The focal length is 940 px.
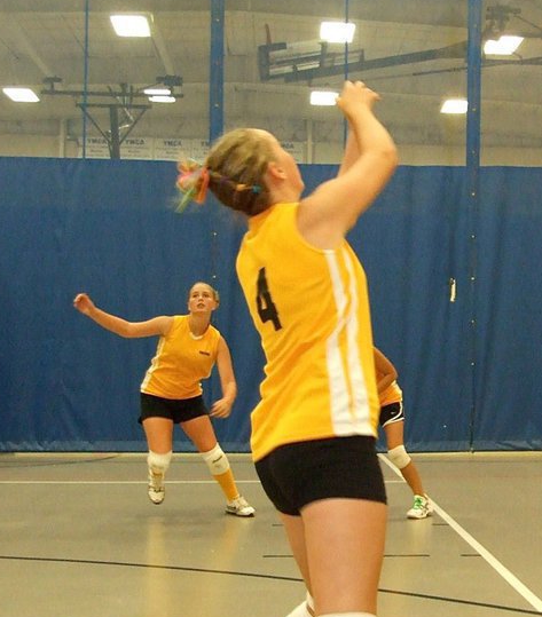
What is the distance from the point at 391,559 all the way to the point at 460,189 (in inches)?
247

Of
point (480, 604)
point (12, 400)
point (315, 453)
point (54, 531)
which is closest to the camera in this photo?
point (315, 453)

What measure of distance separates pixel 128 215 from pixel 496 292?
4281mm

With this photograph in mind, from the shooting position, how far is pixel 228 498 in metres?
6.88

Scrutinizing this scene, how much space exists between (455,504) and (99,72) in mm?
6551

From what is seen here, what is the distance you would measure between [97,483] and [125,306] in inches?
106

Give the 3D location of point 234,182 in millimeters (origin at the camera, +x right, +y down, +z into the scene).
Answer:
(-93, -319, 2382)

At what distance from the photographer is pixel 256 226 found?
93.2 inches

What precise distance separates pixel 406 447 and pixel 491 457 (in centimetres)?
92

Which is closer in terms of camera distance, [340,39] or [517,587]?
[517,587]

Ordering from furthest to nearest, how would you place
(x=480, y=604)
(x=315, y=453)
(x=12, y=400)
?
(x=12, y=400) → (x=480, y=604) → (x=315, y=453)

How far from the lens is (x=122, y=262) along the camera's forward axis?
10.6 m

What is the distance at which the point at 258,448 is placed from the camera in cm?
230

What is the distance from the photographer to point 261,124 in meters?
11.0

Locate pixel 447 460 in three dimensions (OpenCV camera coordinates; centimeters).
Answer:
(189, 164, 1028)

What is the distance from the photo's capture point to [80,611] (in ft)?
14.5

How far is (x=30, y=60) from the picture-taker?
10870 mm

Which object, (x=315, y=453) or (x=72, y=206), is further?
(x=72, y=206)

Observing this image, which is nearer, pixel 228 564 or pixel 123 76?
pixel 228 564

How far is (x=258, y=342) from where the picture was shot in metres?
10.7

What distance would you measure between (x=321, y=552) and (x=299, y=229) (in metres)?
0.74

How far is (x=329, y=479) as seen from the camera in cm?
211

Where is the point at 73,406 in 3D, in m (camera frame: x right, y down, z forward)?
(-2.22, 1.11, 10.51)
